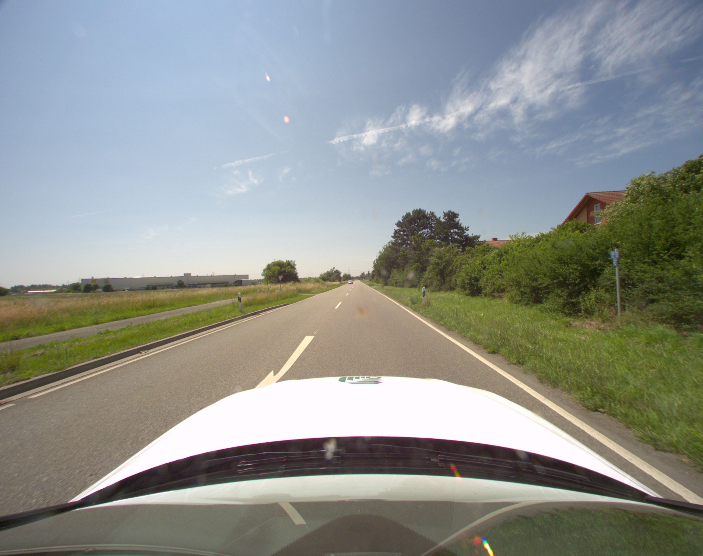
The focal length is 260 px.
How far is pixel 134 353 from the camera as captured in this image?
6.34 meters

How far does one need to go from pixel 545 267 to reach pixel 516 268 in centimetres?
240

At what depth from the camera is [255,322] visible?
414 inches

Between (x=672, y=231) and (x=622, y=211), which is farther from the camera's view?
(x=622, y=211)

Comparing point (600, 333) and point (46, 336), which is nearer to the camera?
point (600, 333)

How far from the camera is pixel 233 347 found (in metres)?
6.26

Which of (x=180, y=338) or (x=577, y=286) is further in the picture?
(x=577, y=286)

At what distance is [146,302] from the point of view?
18310 mm

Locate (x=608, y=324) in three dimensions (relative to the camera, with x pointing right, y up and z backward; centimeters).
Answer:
(666, -124, -695)

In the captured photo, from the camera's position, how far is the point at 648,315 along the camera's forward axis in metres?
6.15

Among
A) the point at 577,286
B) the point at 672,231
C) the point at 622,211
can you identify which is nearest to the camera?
the point at 672,231

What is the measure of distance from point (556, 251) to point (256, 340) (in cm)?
1071

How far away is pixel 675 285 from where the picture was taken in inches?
222

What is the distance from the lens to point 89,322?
12062 millimetres

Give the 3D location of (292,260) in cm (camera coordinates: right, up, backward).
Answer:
(-1224, 309, -5042)

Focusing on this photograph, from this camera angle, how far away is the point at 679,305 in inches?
223

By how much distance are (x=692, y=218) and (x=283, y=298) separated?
2294cm

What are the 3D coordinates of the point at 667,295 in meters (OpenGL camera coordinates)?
(7.10, -0.44, -6.00)

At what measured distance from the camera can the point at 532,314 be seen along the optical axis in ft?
30.2

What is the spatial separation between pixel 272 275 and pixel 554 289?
45600mm

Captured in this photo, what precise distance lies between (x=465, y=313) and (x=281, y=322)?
7.27m

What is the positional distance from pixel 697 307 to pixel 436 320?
18.2 ft

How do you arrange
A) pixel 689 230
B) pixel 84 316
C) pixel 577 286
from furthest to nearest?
pixel 84 316 > pixel 577 286 > pixel 689 230
